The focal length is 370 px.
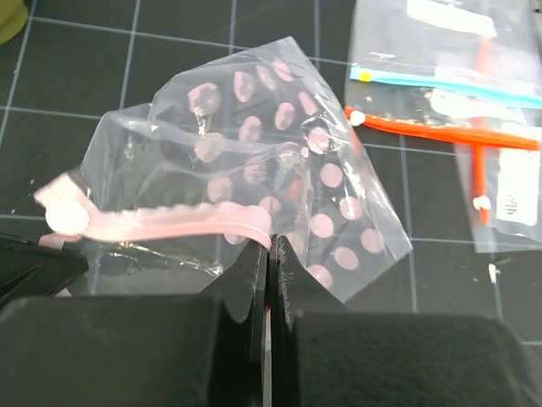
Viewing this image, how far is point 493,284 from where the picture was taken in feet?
1.32

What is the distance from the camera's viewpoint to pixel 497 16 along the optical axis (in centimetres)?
49.7

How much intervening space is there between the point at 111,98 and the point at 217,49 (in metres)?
0.13

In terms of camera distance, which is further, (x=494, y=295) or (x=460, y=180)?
(x=460, y=180)

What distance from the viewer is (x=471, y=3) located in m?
0.49

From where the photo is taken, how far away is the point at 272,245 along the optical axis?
13.0cm

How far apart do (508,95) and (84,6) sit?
51.5cm

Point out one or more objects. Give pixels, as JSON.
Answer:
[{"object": "zip-top bag", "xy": [288, 157]}]

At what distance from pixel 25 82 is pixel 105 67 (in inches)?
3.06

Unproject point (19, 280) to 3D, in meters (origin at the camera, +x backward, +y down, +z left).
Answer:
(-0.216, 0.046, 0.149)

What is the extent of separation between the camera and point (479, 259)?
0.41 meters

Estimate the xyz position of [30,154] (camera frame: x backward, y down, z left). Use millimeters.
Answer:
(-349, -47, 230)

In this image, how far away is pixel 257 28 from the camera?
435 mm

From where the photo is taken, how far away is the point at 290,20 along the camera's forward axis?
44.7cm

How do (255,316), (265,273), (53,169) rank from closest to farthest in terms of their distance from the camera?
(255,316), (265,273), (53,169)

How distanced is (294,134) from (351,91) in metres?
0.23

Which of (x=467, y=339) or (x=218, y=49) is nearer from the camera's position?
(x=467, y=339)

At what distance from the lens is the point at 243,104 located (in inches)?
9.89
